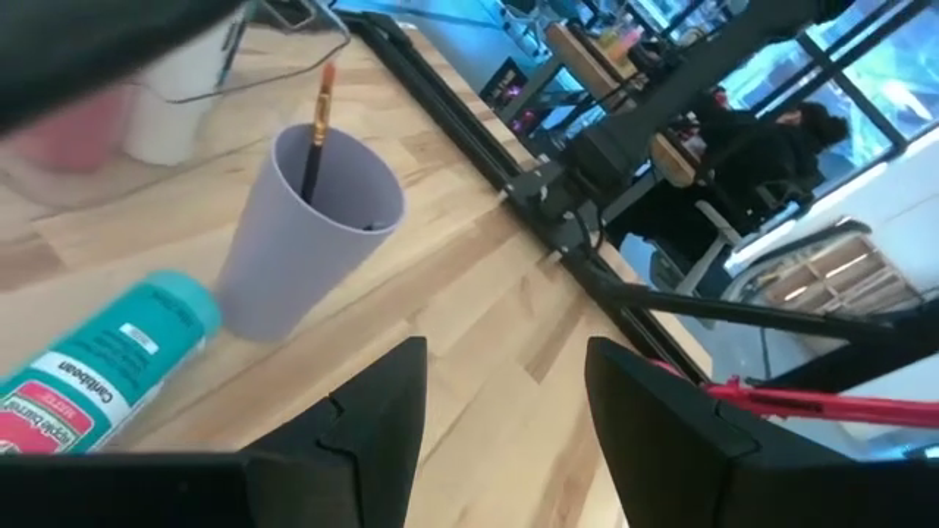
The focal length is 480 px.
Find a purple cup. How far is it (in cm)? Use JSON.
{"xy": [301, 244], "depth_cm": 23.8}
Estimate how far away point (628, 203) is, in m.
1.890
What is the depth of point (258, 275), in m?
0.261
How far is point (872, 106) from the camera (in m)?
3.536
